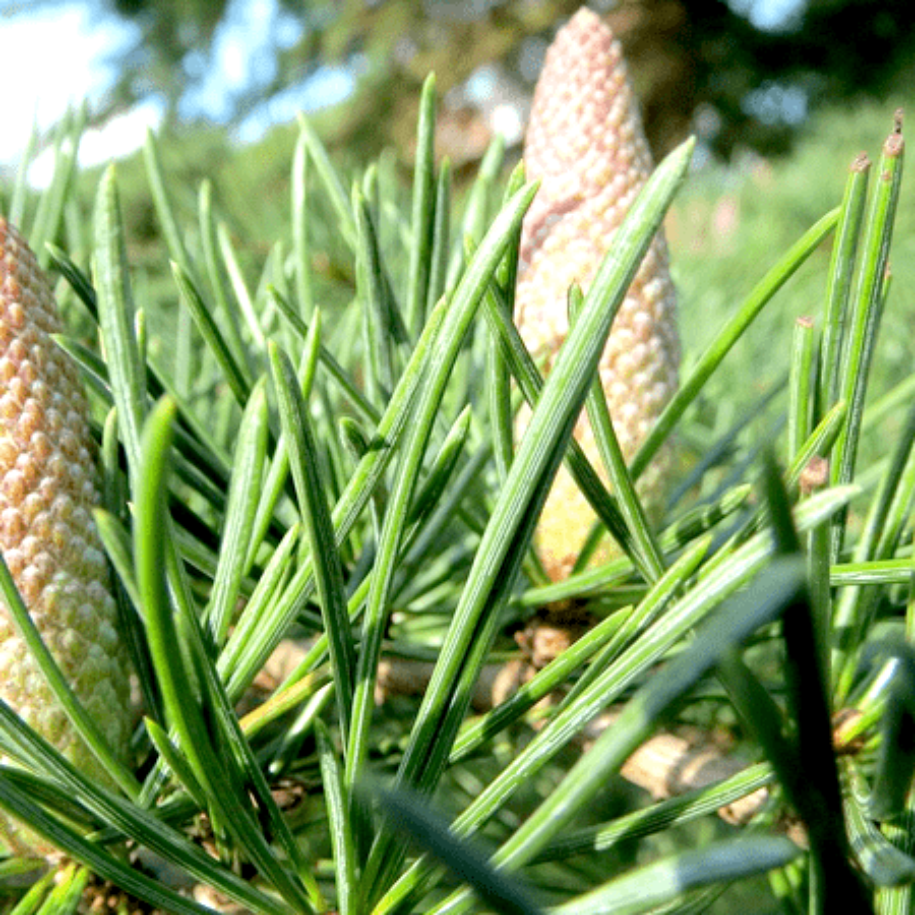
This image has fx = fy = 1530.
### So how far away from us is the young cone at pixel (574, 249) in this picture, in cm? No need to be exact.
About 11 cm.

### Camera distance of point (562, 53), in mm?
About 114 mm.

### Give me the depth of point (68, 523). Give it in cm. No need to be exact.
About 10 cm.

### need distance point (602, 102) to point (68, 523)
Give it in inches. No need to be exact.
About 2 in.

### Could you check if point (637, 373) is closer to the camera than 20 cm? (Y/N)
Y.

